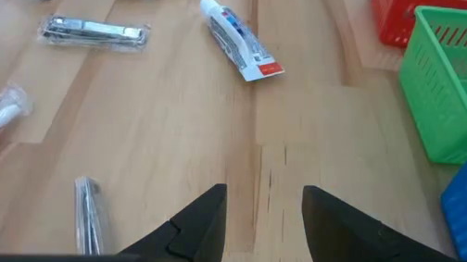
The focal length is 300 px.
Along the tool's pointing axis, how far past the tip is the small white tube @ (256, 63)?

About 14.7 cm, forward only.

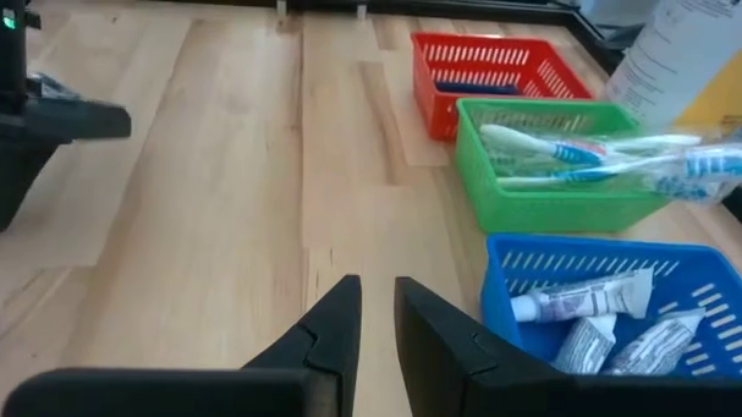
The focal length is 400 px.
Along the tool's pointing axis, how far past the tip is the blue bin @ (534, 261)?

About 12.9 cm, forward only.

